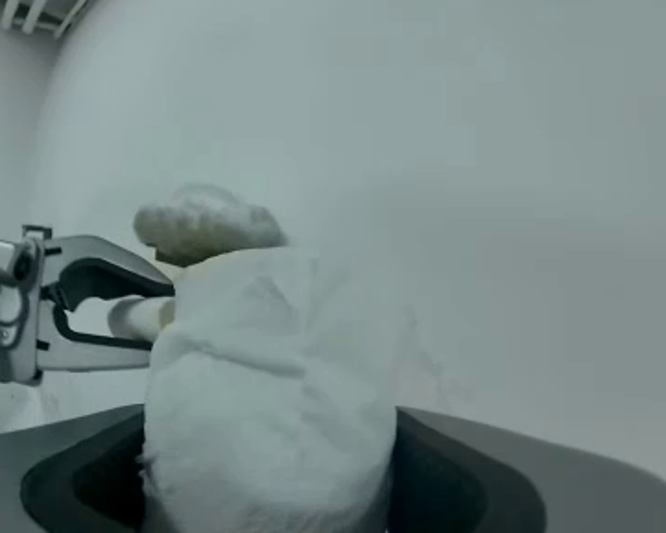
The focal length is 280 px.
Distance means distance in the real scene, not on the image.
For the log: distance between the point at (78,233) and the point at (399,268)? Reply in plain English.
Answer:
The distance of the point at (78,233) from the point at (399,268) is about 34.8 in.
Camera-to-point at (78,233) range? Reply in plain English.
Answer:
From the viewpoint of this photo, the point at (78,233) is 24.0 in away.
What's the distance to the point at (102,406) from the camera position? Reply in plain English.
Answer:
The camera's distance to the point at (102,406) comes out to 20.5 in.
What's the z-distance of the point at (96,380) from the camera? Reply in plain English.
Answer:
The point at (96,380) has a depth from the camera of 21.0 in.
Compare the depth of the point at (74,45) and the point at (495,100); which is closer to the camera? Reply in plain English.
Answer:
Of the point at (495,100) and the point at (74,45), the one nearer the lens is the point at (495,100).
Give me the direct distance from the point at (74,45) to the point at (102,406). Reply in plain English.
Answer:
distance from the point at (74,45) to the point at (102,406) is roughly 77.9 in
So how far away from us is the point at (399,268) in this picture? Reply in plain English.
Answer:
Looking through the camera, the point at (399,268) is about 11.3 in away.
